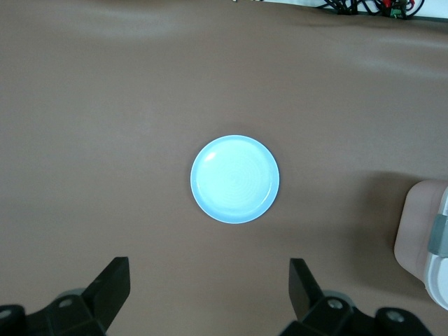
Q1. How far past the fingertips, in the pointing direction, is the light blue plate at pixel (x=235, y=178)?
A1. Approx. 0.420 m.

Q2. Tell me if the tool tip is pointed at the light blue plate with no more than 0.02 m of miss.
A2. No.

